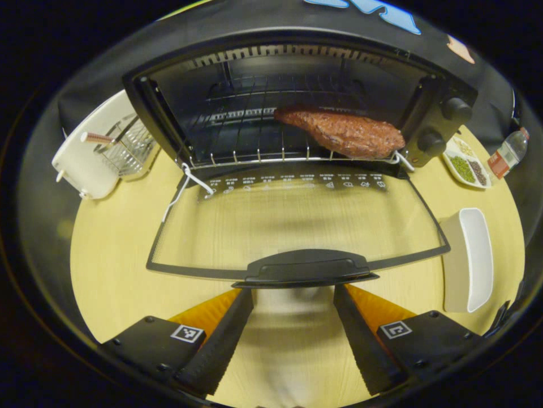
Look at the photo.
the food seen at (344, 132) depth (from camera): 150 mm
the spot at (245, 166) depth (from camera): 232 mm
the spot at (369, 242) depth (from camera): 176 mm
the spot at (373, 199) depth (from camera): 201 mm
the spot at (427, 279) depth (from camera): 140 mm
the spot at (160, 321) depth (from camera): 66 mm
